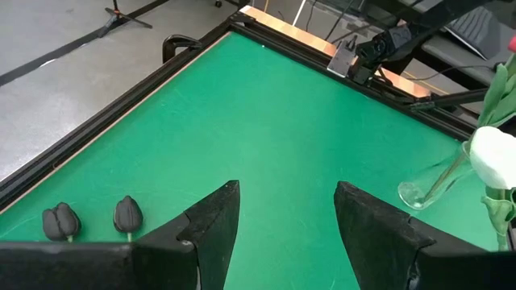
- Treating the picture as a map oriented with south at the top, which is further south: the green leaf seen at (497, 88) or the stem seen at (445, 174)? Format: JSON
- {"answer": "the green leaf"}
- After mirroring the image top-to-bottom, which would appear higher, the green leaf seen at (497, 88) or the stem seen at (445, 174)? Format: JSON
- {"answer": "the stem"}
